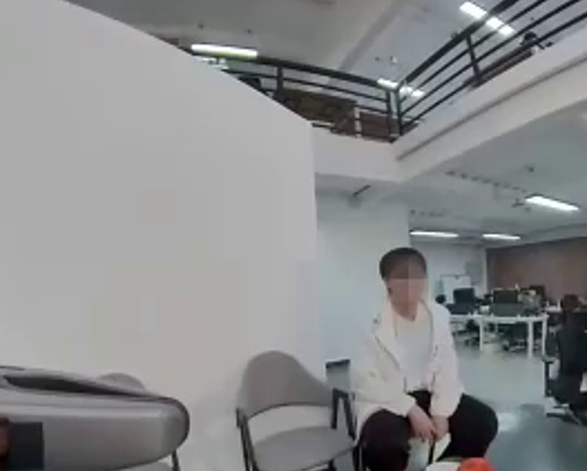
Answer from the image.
closer one (the point at (x=159, y=161), the point at (x=416, y=97)) ... The point at (x=159, y=161)
lens-to-point at (x=23, y=400) distance ... 0.10 metres
distance camera to the point at (x=554, y=427) ... 1.87 metres
